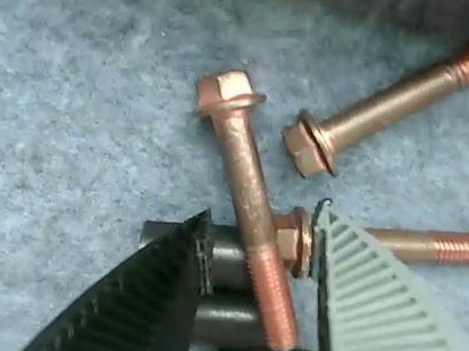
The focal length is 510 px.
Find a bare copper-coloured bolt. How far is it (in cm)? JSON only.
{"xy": [225, 95], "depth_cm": 12.9}
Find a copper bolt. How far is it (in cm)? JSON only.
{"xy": [442, 248], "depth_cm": 15.0}
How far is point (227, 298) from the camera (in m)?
0.154
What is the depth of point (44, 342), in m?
0.086
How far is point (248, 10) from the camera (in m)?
0.135
